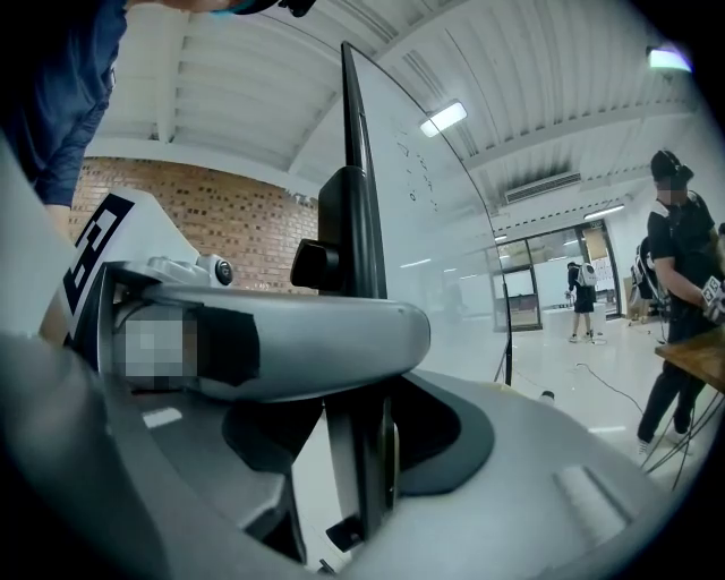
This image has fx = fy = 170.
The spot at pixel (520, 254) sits 3067 millimetres from the camera.
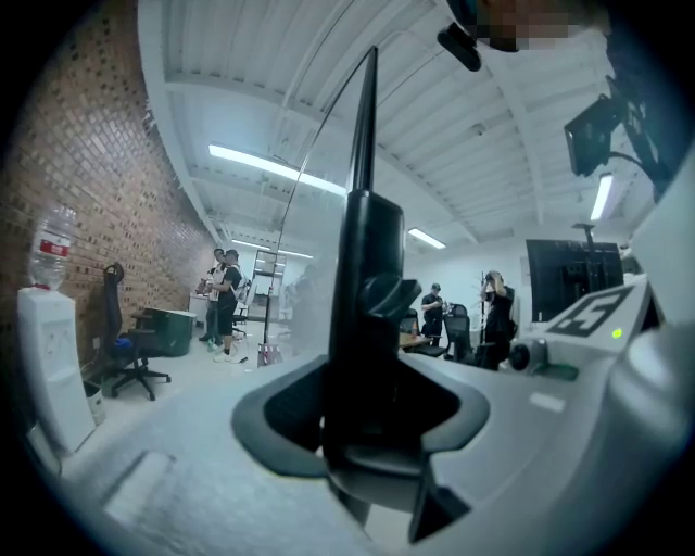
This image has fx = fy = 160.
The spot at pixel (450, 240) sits 3182 millimetres from the camera.
